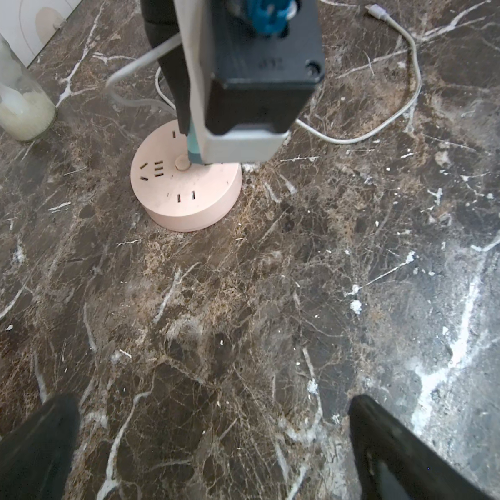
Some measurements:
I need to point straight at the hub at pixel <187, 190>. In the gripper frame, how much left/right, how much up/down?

Left: 2.1 cm / up: 2.1 cm

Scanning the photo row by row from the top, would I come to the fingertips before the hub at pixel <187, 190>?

No

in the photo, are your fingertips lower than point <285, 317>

Yes

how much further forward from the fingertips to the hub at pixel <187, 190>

17.3 cm

